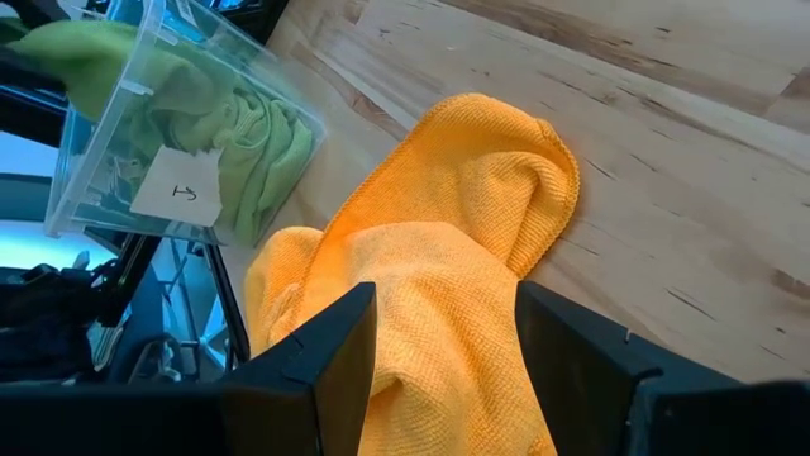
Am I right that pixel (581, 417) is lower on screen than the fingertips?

yes

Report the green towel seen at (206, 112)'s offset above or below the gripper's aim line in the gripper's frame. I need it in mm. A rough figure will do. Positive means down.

-30

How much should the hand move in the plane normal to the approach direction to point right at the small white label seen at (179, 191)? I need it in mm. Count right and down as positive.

(-194, 29)

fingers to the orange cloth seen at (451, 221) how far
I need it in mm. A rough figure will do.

128

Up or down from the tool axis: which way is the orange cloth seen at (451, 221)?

down

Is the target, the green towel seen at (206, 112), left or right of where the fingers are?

left

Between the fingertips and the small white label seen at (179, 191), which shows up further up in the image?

the small white label seen at (179, 191)

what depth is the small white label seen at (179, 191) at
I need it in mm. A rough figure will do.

318

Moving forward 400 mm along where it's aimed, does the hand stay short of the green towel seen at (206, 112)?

no

